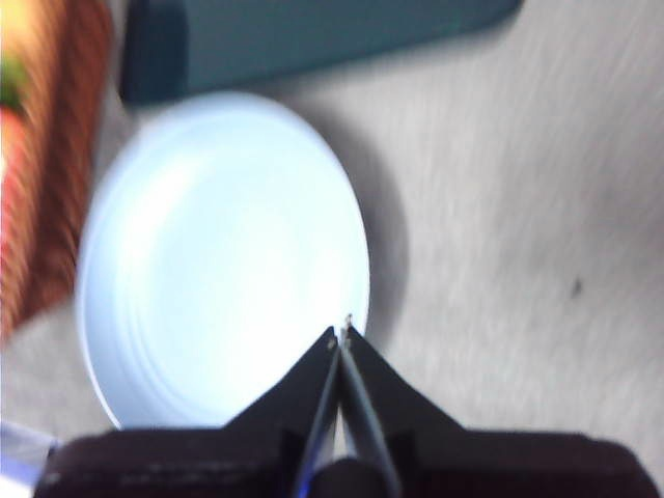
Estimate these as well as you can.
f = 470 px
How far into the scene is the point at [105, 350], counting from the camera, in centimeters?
It's roughly 27.7 centimeters from the lens.
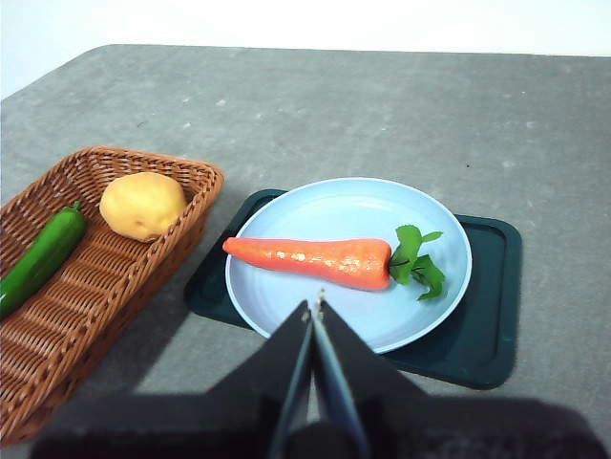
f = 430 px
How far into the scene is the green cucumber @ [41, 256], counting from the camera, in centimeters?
It's roughly 39.7 centimeters from the lens.
